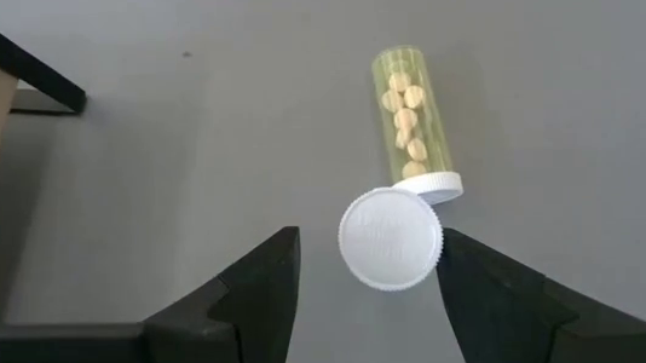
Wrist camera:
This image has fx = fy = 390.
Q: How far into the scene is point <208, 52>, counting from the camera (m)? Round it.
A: Approximately 0.18 meters.
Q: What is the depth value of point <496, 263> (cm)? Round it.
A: Maybe 8 centimeters.
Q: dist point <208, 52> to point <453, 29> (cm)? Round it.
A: I'd say 11 centimeters.
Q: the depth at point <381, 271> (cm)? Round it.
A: Point <381, 271> sits about 9 centimeters away.
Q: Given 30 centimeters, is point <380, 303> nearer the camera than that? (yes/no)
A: Yes.
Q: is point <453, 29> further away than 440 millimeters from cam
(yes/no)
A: No.
